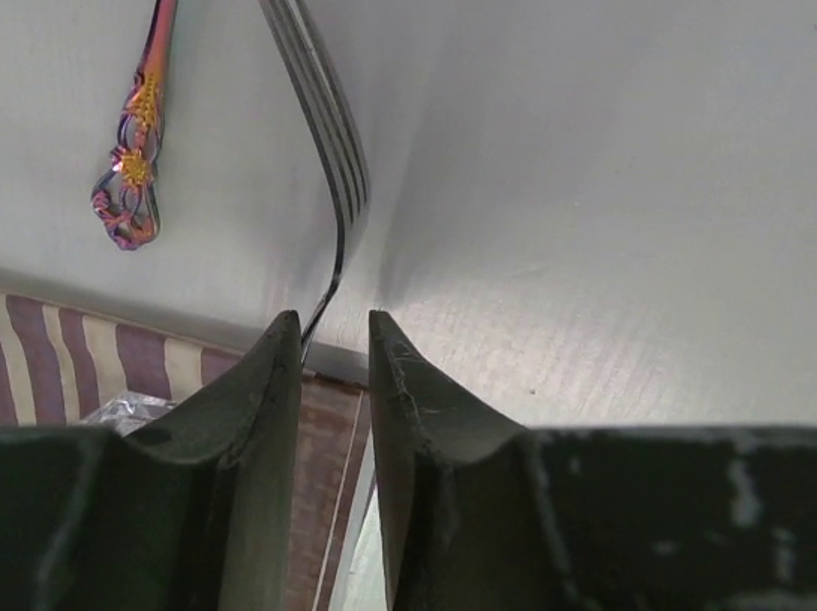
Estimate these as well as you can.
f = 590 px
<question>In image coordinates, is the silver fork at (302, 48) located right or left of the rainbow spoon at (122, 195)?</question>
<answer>right</answer>
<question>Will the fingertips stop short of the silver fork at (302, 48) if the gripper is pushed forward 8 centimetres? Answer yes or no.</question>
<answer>no</answer>
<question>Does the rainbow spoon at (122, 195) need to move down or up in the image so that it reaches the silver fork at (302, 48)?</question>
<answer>up</answer>
